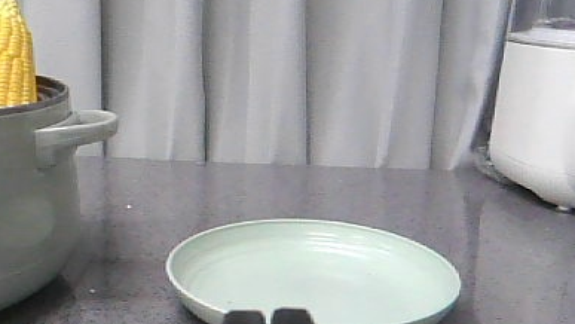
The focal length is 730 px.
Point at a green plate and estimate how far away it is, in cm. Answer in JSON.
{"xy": [375, 289], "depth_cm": 52.0}
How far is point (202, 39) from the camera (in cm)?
87.9
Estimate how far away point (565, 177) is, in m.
0.726
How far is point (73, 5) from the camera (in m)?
0.854
